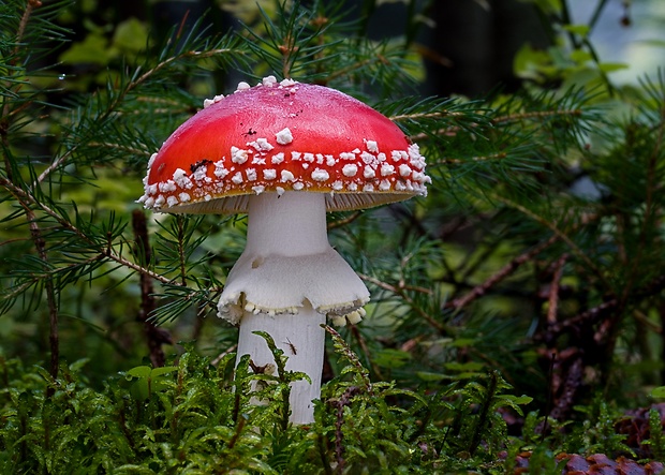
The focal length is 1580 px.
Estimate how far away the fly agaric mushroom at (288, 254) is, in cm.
60.4
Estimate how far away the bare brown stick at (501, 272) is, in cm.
80.2
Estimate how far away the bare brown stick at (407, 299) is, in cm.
71.8
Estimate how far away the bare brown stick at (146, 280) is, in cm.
68.1
